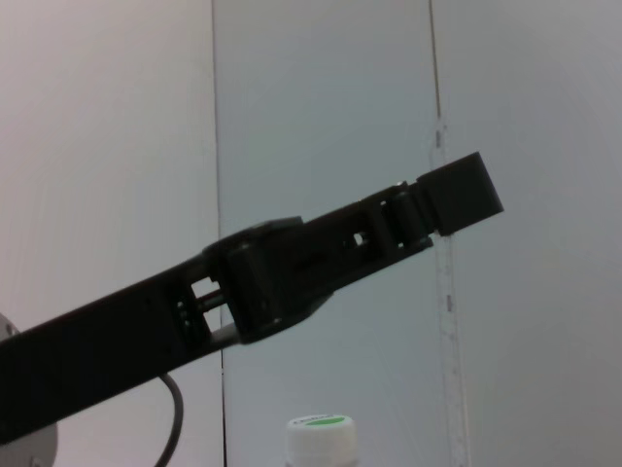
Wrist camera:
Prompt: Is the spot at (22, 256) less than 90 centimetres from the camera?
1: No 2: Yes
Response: 2: Yes

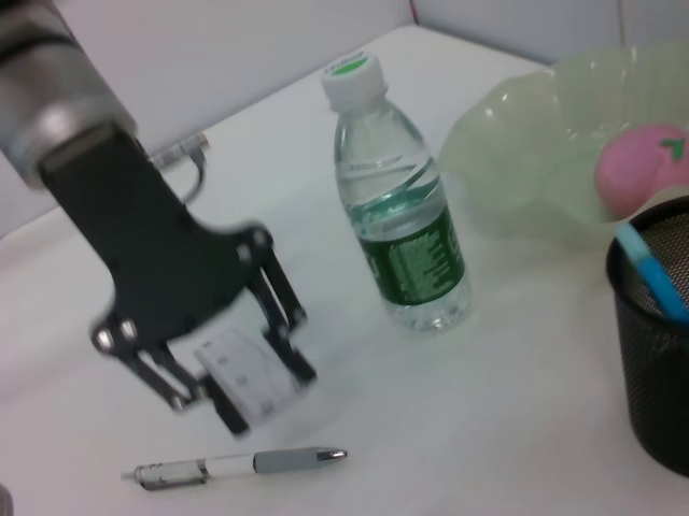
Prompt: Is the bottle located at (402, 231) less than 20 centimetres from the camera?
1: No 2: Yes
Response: 1: No

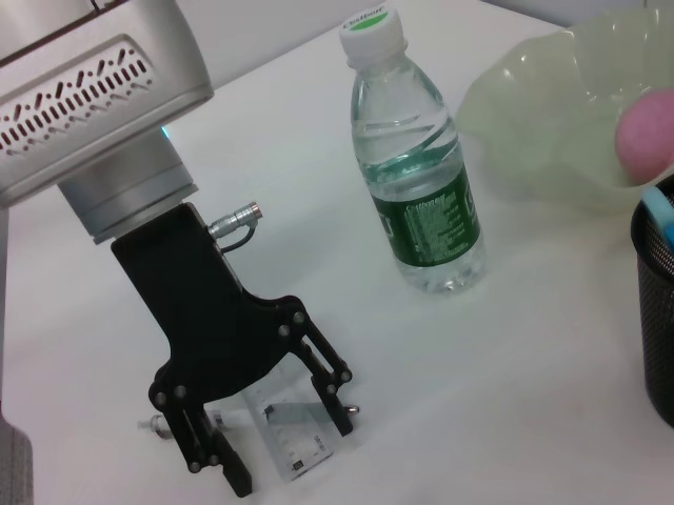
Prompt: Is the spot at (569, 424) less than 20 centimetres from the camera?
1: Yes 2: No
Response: 2: No

